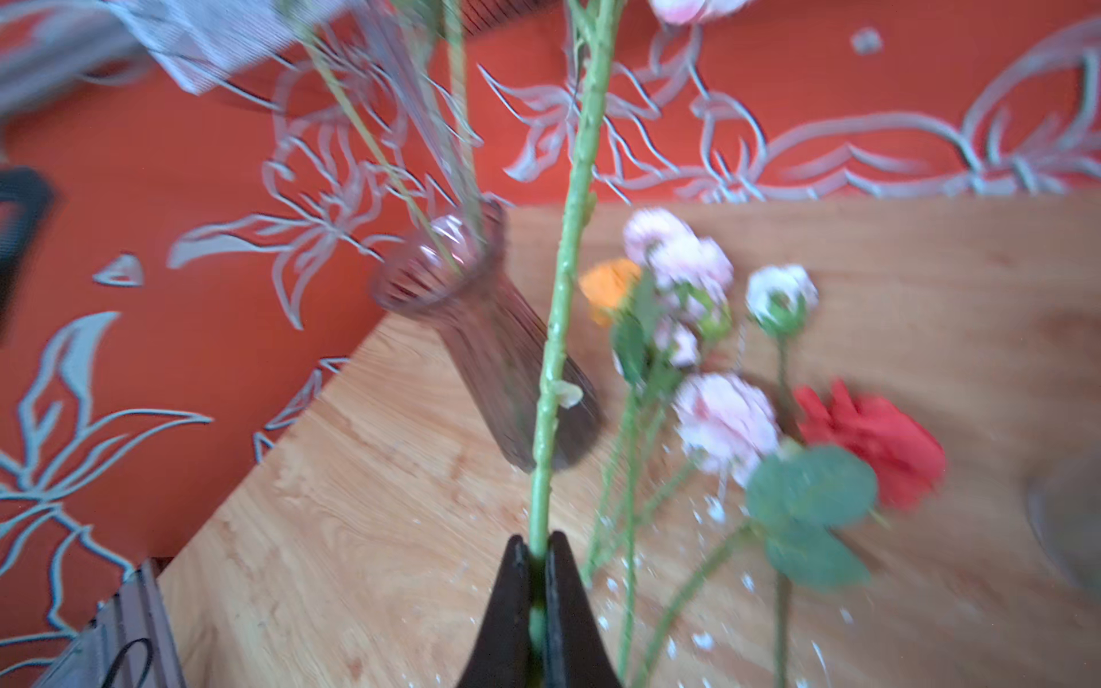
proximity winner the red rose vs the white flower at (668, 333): the red rose
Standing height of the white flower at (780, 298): 4.4 centimetres
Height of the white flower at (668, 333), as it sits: 5.2 centimetres
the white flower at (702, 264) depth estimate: 34.2 centimetres
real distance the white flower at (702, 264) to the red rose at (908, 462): 18.8 centimetres
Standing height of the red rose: 5.3 centimetres
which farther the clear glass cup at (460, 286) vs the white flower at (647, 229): the white flower
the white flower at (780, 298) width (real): 5.9 centimetres
